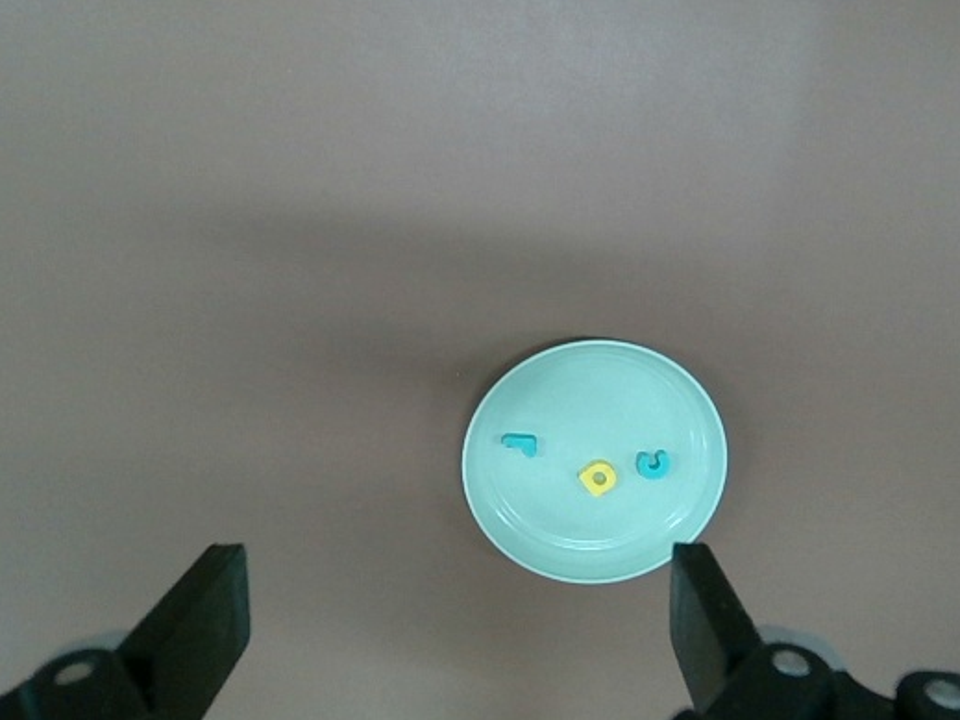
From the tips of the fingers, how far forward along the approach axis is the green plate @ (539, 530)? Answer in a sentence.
For the fingertips to be even with the green plate @ (539, 530), the arm must advance 0.384 m.
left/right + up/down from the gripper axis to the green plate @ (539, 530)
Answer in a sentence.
The in-plane displacement from the gripper axis to the green plate @ (539, 530) amounts to 0.035 m to the right and 0.162 m down.
